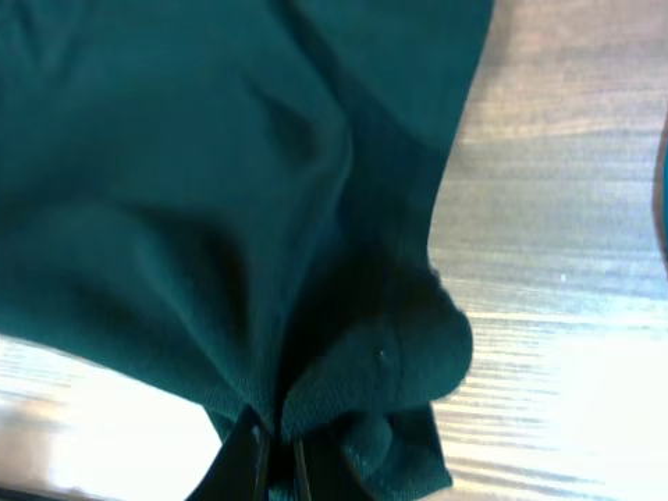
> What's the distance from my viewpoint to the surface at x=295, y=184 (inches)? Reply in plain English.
Approximately 12.3 inches.
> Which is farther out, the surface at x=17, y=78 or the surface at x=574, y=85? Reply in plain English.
The surface at x=17, y=78 is the more distant one.
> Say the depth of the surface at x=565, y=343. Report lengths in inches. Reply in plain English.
12.8 inches from the camera.
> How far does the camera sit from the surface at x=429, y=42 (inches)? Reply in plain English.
About 11.5 inches.
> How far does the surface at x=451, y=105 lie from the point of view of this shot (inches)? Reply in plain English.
Roughly 11.8 inches.
